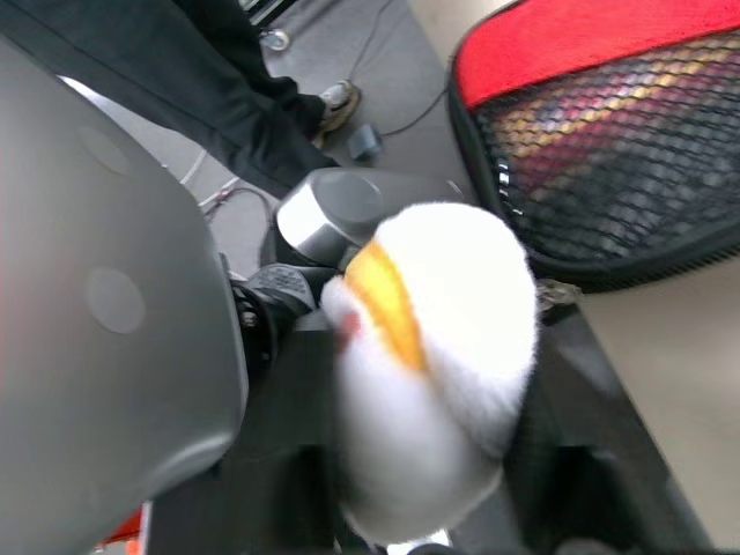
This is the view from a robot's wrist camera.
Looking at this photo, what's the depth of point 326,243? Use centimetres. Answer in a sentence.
In this image, the depth of point 326,243 is roughly 33.7 cm.
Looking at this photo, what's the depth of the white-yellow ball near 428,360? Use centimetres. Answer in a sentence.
In this image, the depth of the white-yellow ball near 428,360 is roughly 6.5 cm.
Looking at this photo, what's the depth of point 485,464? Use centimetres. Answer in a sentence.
In this image, the depth of point 485,464 is roughly 6.6 cm.
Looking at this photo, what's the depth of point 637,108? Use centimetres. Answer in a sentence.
In this image, the depth of point 637,108 is roughly 15.8 cm.
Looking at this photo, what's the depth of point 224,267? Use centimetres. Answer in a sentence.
In this image, the depth of point 224,267 is roughly 13.9 cm.
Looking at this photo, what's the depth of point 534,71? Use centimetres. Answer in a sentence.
In this image, the depth of point 534,71 is roughly 18.2 cm.
